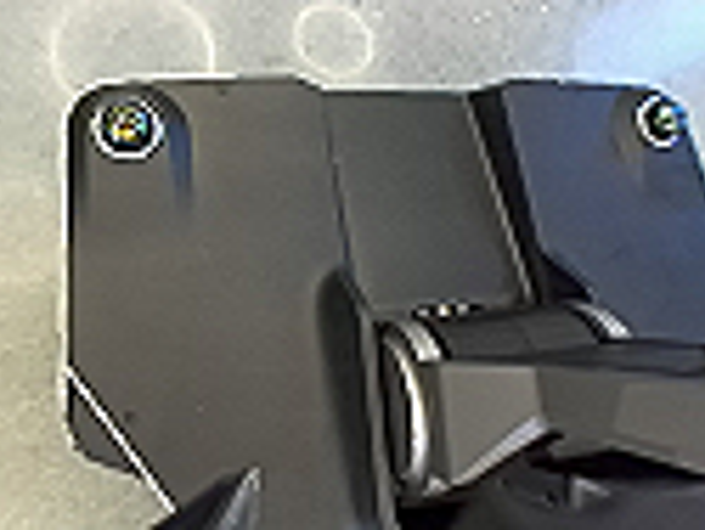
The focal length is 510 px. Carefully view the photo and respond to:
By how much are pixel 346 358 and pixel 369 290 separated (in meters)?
0.089

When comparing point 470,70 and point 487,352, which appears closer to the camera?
point 487,352

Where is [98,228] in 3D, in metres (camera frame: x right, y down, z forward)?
(-0.201, -0.029, 0.396)

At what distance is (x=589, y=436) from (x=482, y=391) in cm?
7.1

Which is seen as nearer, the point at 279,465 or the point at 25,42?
the point at 279,465

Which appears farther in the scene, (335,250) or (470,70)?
(470,70)

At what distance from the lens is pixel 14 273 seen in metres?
0.661

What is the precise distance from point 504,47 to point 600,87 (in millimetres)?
399

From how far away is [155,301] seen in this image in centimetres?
39.6

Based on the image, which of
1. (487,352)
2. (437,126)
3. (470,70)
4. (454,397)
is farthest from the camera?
(470,70)

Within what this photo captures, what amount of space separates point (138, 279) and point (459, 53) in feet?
2.356

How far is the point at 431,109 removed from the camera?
565mm

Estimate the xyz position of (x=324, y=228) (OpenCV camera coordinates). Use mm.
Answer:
(-25, -32, 442)

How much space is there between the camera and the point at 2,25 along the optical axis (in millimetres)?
682

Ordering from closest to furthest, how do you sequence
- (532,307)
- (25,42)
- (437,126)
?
1. (532,307)
2. (437,126)
3. (25,42)

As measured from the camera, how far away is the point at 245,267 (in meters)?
0.418

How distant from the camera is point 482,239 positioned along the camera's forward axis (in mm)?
521

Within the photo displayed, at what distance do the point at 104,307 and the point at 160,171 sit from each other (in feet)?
0.391

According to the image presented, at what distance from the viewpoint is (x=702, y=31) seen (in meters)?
1.041

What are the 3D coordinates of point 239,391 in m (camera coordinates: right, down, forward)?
(-0.087, 0.098, 0.390)

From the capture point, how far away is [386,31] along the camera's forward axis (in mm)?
848

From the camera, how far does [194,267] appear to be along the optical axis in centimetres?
40.9

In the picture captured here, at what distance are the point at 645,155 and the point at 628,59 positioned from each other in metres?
0.554
